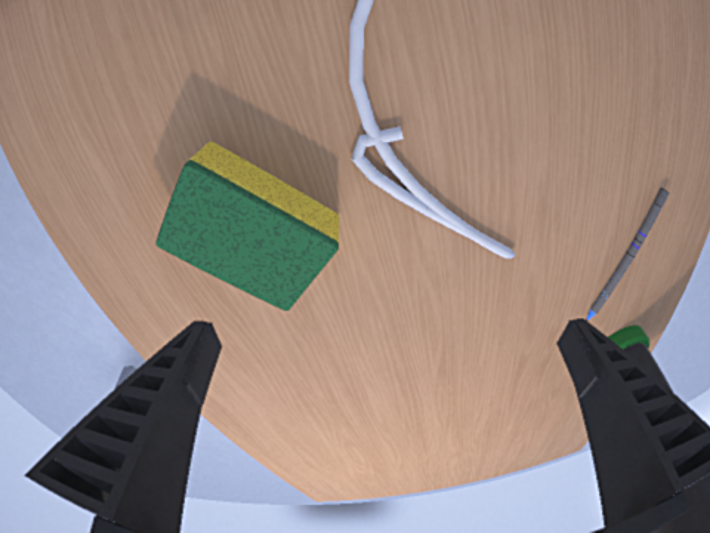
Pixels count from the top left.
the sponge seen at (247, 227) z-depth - 162mm
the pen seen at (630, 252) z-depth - 213mm
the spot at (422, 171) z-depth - 183mm
